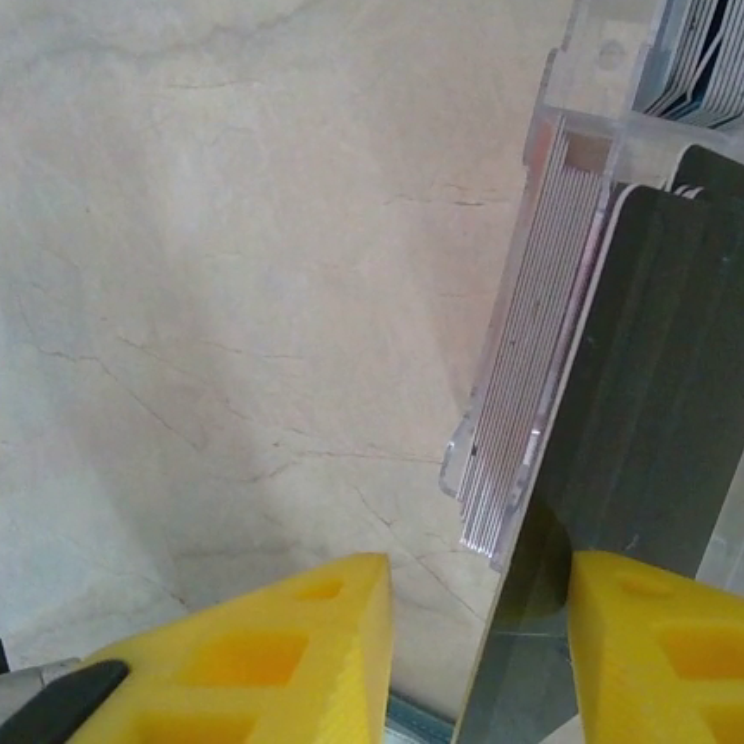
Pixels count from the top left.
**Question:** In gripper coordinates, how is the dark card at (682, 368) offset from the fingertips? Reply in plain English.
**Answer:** About 2.8 cm right, 2.7 cm up and 1.4 cm forward.

